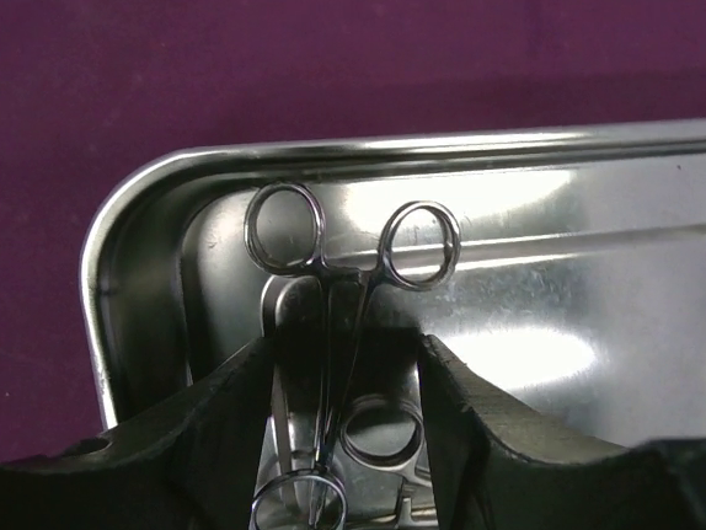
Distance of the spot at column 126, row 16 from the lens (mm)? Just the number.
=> 134
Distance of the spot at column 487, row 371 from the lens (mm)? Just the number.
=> 157
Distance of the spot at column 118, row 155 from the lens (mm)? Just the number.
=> 139
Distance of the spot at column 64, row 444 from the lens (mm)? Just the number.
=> 151
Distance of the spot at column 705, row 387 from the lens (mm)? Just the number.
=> 169
